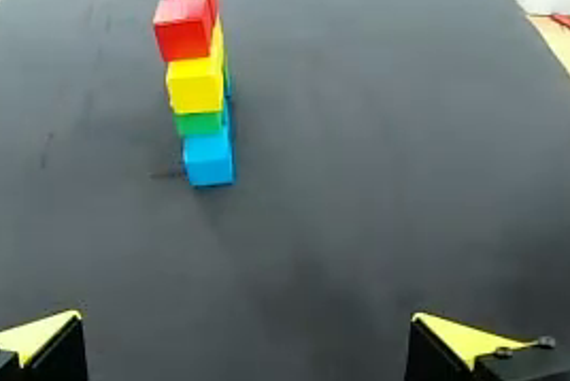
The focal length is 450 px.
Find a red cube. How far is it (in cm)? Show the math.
Position in the image: (183, 24)
Opposite edges: (154, 30), (211, 26)
Span in the image = sqrt((211 - 154)**2 + (30 - 26)**2) = 57 px
Real span ~ 3.4 cm
Distance = focal length * real span / span in the image = 450 * 3.4 / 57 = 26.8 cm
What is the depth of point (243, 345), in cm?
24.6
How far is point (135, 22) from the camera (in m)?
0.474
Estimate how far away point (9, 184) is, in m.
0.345
